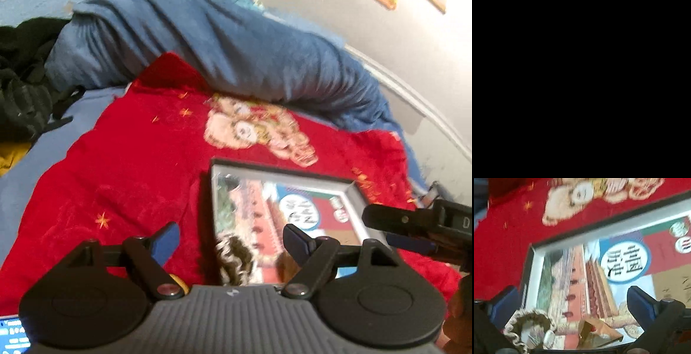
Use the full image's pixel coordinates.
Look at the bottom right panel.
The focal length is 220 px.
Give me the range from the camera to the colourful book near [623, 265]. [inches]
12.9 inches.
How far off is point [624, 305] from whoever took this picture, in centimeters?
28.8 centimeters.
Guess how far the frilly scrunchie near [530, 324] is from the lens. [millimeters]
313 millimeters.
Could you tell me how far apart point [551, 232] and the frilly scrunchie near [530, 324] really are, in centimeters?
20.7 centimeters.
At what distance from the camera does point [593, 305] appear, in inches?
12.1 inches.
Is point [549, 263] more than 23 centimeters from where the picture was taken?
Yes.
